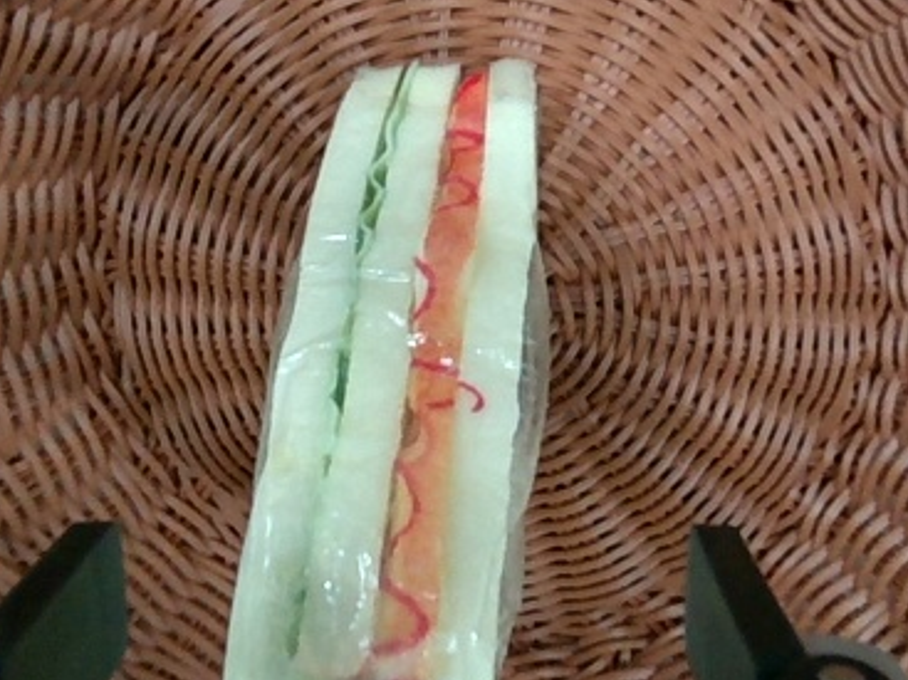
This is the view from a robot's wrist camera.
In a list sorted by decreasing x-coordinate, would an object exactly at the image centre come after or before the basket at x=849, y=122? After.
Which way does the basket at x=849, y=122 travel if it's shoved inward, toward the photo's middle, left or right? Left.
